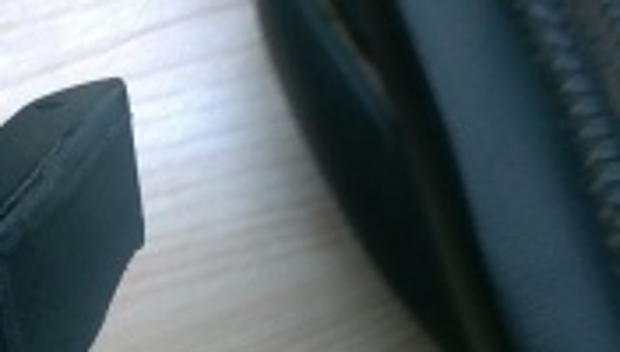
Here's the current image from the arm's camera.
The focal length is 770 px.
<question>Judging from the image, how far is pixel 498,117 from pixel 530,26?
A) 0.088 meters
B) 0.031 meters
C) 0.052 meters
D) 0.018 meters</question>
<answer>D</answer>
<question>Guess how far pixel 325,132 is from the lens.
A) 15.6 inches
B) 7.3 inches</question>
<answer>B</answer>
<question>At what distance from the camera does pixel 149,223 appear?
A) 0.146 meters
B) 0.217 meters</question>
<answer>B</answer>
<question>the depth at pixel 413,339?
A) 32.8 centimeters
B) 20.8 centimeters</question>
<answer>B</answer>
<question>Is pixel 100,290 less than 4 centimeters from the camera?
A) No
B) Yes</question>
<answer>A</answer>
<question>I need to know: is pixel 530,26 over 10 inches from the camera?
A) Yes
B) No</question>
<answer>B</answer>
